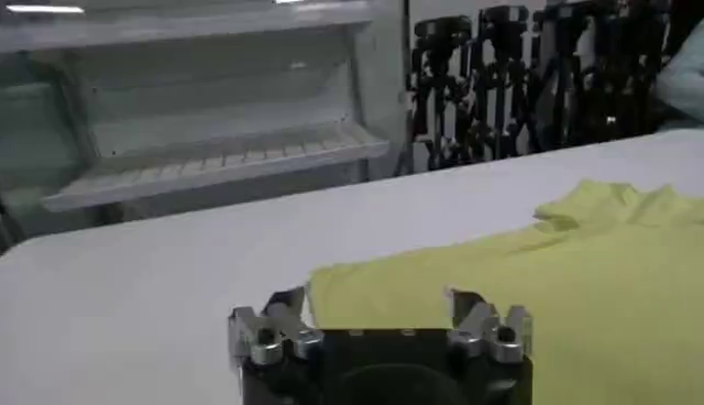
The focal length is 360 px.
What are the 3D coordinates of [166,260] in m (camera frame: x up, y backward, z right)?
(-0.061, -0.417, -0.215)

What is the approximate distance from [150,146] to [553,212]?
1.23 m

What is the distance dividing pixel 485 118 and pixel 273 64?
0.76m

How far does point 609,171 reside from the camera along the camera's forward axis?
0.54 m

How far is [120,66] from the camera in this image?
3.671ft

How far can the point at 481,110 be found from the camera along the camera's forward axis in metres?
1.26

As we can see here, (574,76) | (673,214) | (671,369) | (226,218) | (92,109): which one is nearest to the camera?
(671,369)

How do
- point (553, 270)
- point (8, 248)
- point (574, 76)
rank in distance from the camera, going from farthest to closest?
1. point (574, 76)
2. point (8, 248)
3. point (553, 270)

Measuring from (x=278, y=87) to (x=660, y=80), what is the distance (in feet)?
4.33

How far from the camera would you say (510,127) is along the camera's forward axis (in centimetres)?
143.9

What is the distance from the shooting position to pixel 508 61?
1258 millimetres

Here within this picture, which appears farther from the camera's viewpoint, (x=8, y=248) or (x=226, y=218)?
(x=8, y=248)

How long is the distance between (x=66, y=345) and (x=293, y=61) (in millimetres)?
1143

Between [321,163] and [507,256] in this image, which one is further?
[321,163]

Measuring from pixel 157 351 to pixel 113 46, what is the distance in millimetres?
1171

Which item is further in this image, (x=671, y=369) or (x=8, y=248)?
(x=8, y=248)

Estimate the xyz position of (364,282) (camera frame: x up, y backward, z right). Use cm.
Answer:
(-7.1, -34.2, 1.1)

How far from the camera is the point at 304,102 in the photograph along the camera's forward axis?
131.6cm

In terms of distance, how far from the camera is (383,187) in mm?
571

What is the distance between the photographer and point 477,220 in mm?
437

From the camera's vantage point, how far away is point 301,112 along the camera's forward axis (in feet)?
4.35

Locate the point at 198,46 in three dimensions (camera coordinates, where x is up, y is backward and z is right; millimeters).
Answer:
(517, -1163, -498)

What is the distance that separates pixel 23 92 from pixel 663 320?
1289 mm
